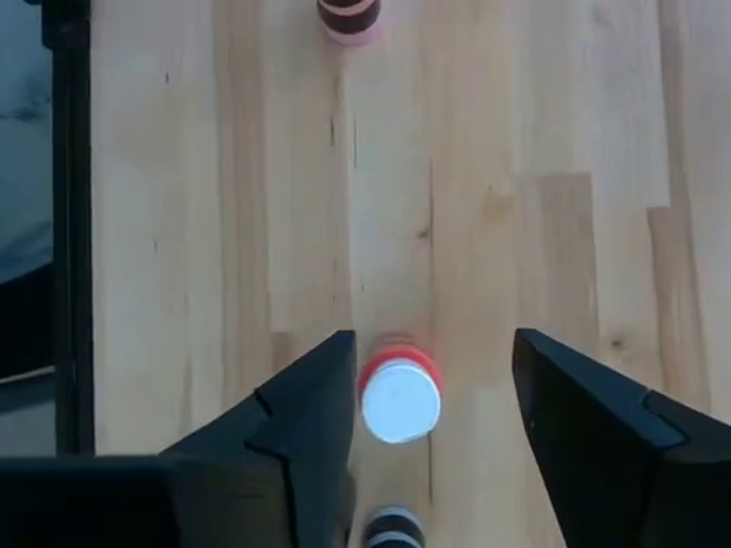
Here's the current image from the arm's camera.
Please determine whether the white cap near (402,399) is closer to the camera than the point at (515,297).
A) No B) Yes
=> B
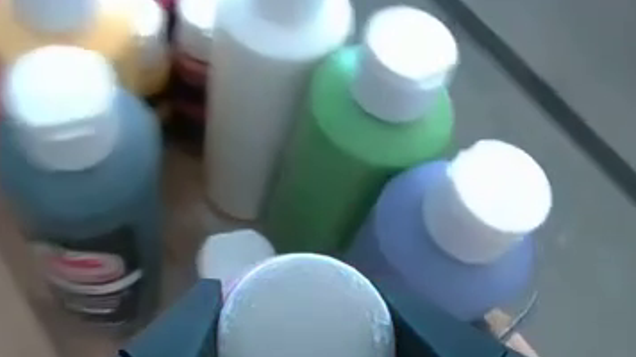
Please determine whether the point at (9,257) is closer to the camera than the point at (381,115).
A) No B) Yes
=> A
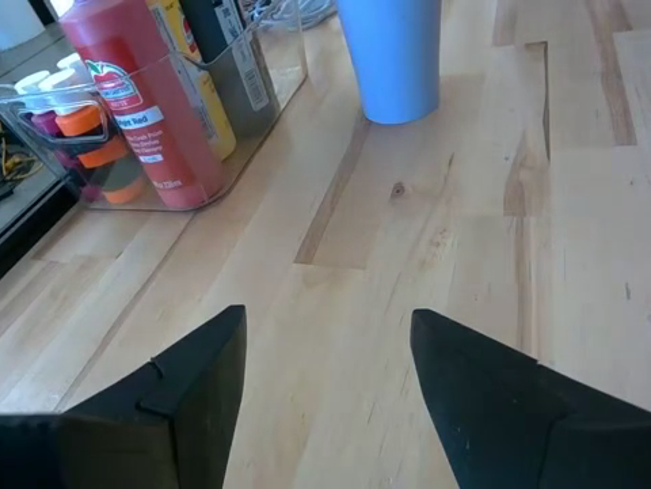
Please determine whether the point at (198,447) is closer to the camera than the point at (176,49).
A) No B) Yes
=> B
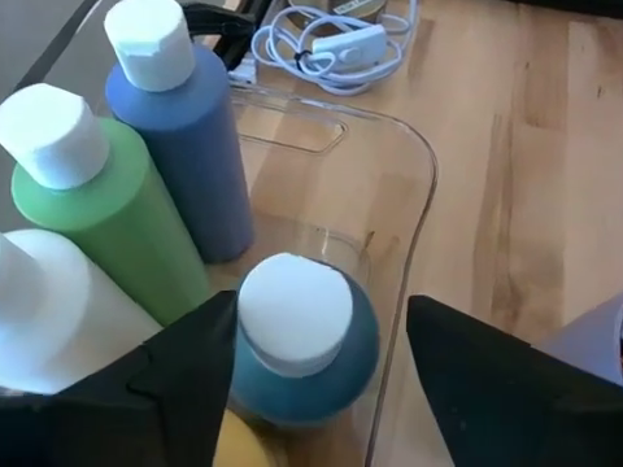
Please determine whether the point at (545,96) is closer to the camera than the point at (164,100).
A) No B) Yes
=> A
